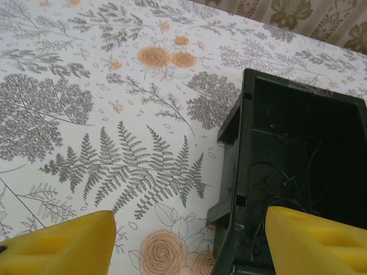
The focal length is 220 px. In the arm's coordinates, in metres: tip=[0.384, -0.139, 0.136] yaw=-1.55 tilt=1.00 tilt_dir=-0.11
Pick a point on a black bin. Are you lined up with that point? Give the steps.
Black bin: at (241, 149)
Spot straight below the gripper: (162, 244)
Gap right in the image ≈ 0.046 m
Gap up in the image ≈ 0.057 m
Image right, in the arm's axes = (cos(yaw), sin(yaw)) = (cos(-1.55), sin(-1.55)) = (0.021, -1.000)
Image up, in the arm's axes = (-sin(yaw), cos(yaw)) = (1.000, 0.021)
Move = gap right × image right + gap up × image up = 0.046 × (0.021, -1.000) + 0.057 × (1.000, 0.021) = (0.058, -0.045) m
Target = tip + move = (0.384, -0.139) + (0.058, -0.045) = (0.442, -0.184) m
Distance to move = √(0.058² + (-0.045)²) = 0.073 m
Lined up (within 0.02 m)? 0.073 ≥ 0.02, so no
